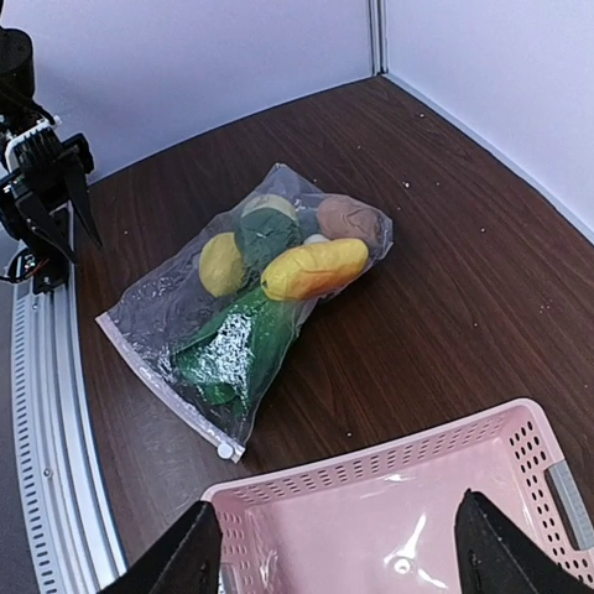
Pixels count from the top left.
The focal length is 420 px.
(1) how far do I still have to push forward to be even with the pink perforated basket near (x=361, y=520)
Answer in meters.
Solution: 0.177 m.
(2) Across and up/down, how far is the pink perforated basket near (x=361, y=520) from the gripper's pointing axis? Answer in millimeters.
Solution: Move the gripper 24 mm right and 247 mm down.
